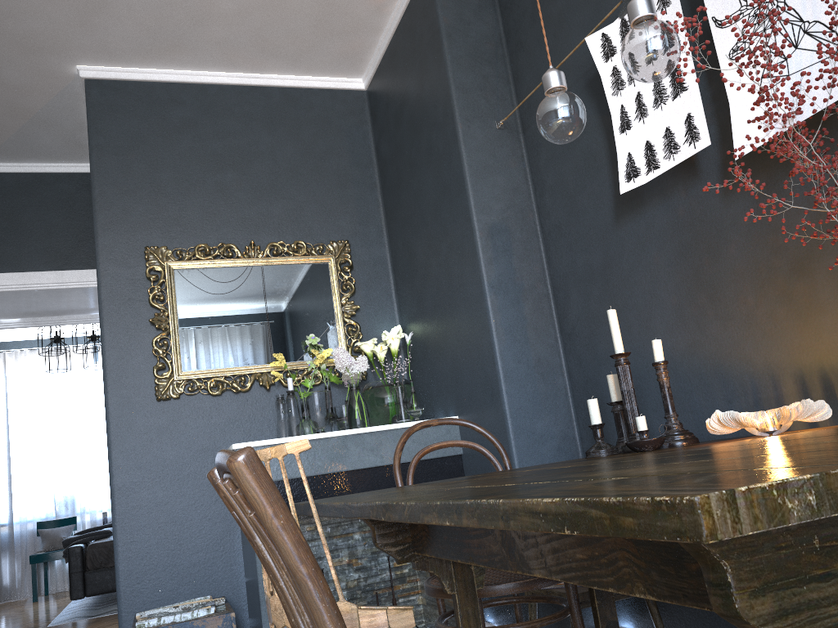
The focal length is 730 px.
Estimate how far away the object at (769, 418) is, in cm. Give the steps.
Opposite edges: (706, 427), (832, 412)
Actual span ≈ 27.9 cm
Span in the image = √((832 − 706)² + (427 − 412)²) = 127 px
Depth = focal length × actual span / span in the image = 730 × 27.9 / 127 = 160.4 cm
